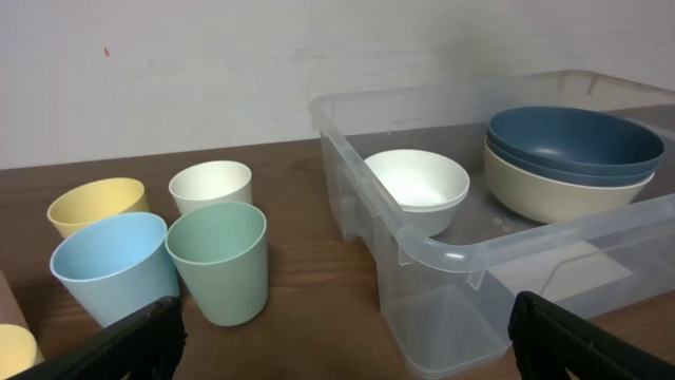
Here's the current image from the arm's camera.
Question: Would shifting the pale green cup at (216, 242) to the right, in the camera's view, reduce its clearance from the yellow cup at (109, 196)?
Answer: no

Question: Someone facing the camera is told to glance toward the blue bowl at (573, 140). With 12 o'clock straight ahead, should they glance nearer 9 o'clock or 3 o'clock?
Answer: 9 o'clock

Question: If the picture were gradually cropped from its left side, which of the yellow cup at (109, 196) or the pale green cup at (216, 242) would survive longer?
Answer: the pale green cup

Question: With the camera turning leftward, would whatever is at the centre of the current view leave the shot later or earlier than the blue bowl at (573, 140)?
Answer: later

